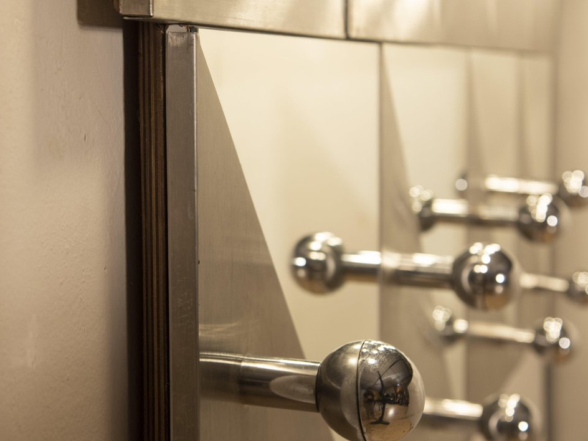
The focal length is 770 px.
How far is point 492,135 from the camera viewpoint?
0.59 m

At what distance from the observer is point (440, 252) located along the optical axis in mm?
495

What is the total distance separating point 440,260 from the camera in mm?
450

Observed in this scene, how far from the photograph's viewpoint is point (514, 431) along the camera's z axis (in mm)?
450

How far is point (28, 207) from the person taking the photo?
0.68 ft

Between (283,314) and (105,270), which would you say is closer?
(105,270)

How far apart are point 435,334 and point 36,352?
0.32 metres

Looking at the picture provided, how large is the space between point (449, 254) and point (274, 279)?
237 millimetres

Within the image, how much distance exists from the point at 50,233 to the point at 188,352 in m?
0.06

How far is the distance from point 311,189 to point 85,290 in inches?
5.1

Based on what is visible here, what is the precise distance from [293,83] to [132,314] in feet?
0.39

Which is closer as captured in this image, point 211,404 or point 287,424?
point 211,404

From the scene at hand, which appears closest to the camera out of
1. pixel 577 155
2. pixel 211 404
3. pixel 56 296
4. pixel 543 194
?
pixel 56 296

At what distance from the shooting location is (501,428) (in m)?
0.45

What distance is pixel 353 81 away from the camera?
14.2 inches

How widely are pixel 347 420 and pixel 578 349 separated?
0.47 meters

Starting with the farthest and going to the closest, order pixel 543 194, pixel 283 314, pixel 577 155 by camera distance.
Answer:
pixel 577 155
pixel 543 194
pixel 283 314

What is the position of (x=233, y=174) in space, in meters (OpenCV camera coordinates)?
(-0.02, -0.02, 0.27)

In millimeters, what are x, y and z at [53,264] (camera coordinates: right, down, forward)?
(-67, 12, 215)

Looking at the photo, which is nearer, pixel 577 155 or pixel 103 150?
pixel 103 150

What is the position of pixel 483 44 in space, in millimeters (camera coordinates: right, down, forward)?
(133, -124, 543)

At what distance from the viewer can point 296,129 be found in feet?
1.04

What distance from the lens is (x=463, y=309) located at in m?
0.54
